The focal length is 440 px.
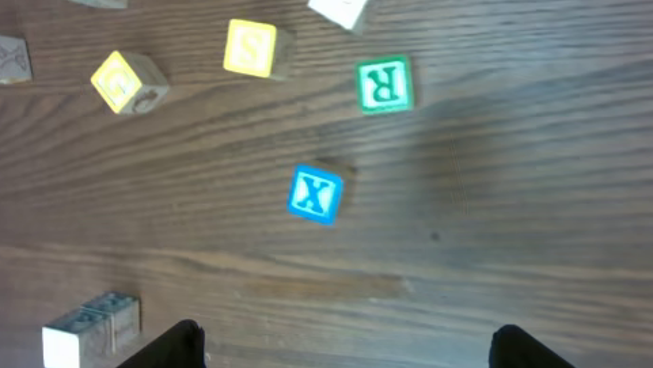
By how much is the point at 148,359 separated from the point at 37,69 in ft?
1.169

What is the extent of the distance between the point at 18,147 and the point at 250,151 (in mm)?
205

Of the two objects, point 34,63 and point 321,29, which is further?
point 34,63

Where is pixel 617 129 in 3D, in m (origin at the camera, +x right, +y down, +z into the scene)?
(0.163, -0.030, 0.234)

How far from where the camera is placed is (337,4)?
0.243 metres

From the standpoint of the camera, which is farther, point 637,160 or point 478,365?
point 478,365

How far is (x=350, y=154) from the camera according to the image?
0.285 m

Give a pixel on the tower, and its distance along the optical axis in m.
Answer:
[91, 330], 0.313 m

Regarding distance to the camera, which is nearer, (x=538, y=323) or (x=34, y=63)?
(x=538, y=323)

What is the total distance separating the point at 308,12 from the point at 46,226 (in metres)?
0.276

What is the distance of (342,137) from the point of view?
0.285 metres

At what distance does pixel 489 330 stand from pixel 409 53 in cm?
18.1

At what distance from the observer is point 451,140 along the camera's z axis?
0.866 feet

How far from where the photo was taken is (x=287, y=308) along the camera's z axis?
317mm

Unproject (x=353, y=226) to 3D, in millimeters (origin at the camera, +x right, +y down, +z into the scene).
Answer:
(19, 28, 292)

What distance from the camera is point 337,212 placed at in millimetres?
294

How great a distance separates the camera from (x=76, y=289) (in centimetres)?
37.5

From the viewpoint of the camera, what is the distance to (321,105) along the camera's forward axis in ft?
0.940
